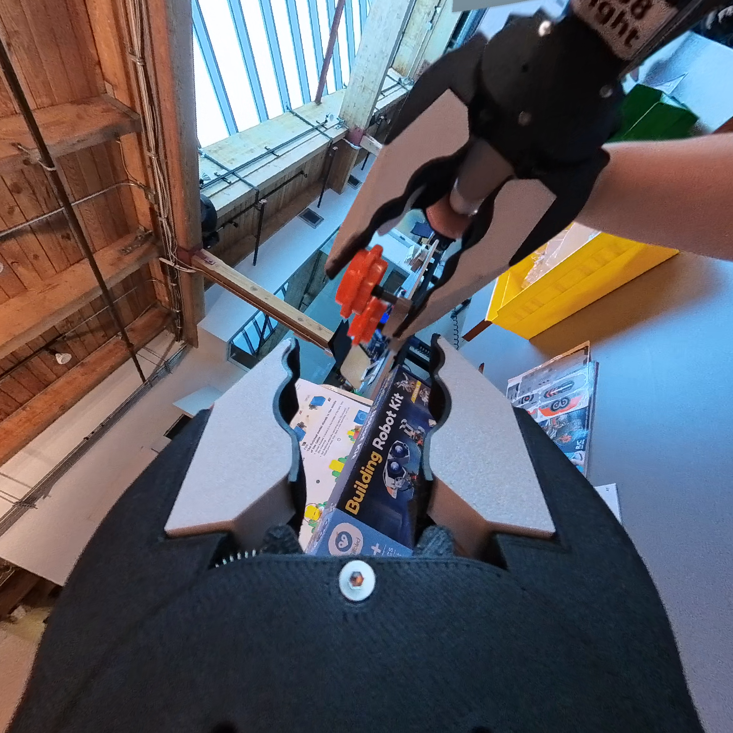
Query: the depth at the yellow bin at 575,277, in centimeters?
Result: about 50.3 centimeters
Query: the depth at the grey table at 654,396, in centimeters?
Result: about 34.7 centimeters
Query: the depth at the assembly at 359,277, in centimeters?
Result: about 13.9 centimeters
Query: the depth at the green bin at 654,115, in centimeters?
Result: about 53.3 centimeters
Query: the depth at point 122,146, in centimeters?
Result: about 253.6 centimeters
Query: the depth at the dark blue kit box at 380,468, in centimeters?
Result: about 44.3 centimeters
